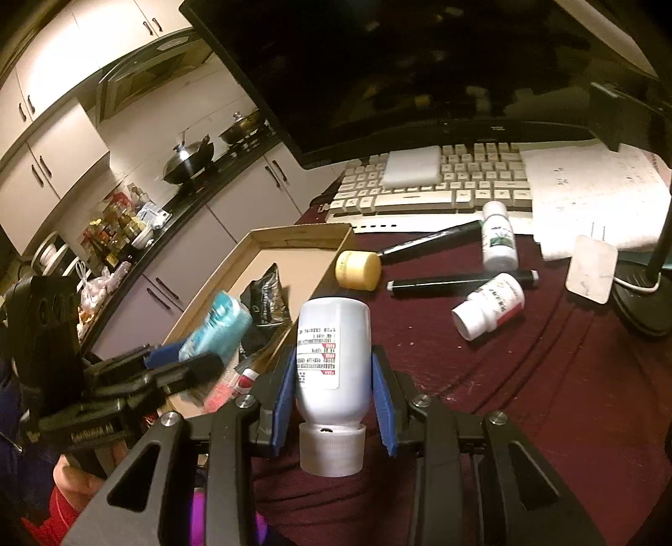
The range from the camera to the yellow cap near (357, 269) is 25 cm.
For the white bottle near (334, 357) versus the table near (546, 378), the deeper object is the table.
In the depth comparison of the tray near (294, 235) and the surface at (140, 151), the closer one is the tray near (294, 235).
Taking depth into account, the white bottle near (334, 357) and the surface at (481, 379) are 13 cm apart.
The camera sees the surface at (315, 341) at a depth of 11 cm.
